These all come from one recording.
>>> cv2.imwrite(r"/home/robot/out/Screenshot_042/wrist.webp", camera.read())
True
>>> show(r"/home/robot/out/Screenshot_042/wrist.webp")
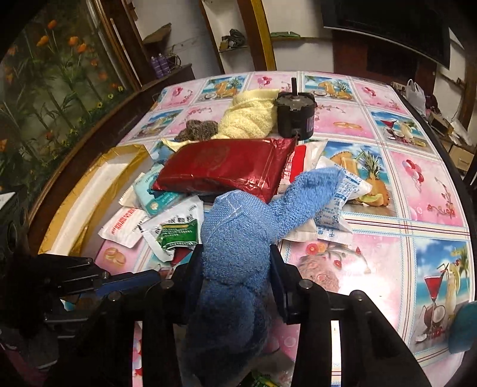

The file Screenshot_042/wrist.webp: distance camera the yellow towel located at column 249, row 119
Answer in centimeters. about 22.9cm
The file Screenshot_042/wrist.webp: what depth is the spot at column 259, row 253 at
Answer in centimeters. about 10.0cm
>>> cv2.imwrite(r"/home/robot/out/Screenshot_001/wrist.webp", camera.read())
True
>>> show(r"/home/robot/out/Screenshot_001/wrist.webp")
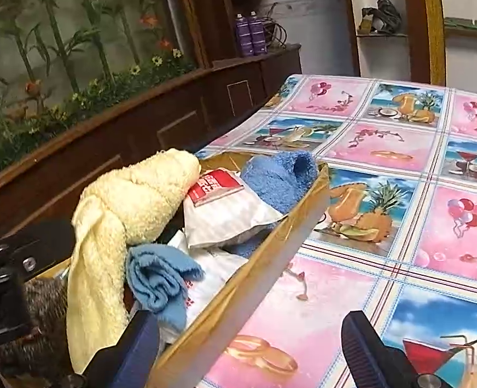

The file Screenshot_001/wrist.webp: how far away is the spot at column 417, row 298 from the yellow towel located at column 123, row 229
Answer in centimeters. about 20.2cm
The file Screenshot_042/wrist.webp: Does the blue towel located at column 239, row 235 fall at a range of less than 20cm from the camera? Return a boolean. true
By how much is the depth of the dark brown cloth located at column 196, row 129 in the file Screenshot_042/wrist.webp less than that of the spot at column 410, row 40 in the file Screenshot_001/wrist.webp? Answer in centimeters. 99.2cm
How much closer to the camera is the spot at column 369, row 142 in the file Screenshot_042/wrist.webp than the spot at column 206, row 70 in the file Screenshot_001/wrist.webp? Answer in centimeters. 118.8cm
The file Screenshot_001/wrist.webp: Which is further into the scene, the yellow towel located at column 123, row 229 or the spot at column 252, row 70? the spot at column 252, row 70
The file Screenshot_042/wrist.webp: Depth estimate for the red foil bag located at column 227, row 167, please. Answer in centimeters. about 17.3cm
